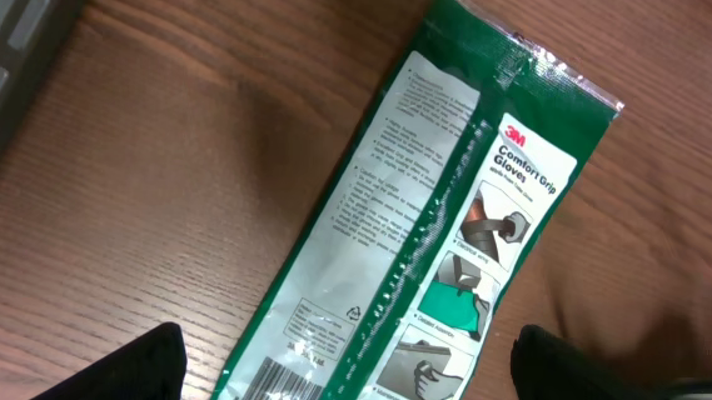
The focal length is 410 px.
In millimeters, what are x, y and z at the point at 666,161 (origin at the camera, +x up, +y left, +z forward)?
(27, -223, 295)

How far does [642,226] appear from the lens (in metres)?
0.29

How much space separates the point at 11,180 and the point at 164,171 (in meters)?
0.07

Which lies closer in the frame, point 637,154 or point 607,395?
point 607,395

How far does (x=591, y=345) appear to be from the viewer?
0.28m

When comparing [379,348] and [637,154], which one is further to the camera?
[637,154]

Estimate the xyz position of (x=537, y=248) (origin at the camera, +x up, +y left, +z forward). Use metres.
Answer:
(-0.032, -0.120, 0.272)

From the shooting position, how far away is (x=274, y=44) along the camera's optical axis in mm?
235

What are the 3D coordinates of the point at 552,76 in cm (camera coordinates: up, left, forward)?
(7.8, -12.4, 25.9)

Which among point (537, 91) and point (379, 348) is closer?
point (379, 348)

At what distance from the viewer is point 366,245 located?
228 millimetres

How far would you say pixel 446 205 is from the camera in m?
0.24

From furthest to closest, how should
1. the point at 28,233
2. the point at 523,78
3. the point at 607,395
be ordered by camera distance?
the point at 523,78 → the point at 28,233 → the point at 607,395

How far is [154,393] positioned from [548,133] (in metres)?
0.25

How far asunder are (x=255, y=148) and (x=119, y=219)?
3.28 inches

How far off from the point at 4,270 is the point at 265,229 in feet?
0.45

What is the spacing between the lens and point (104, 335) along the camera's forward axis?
21.4cm

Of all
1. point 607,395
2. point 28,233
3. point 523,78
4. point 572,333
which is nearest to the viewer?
point 607,395

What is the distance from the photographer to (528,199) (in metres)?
0.25

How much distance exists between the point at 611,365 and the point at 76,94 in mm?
376

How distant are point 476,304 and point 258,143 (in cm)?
15.8

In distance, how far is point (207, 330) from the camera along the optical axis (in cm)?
22.6

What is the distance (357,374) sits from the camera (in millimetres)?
225
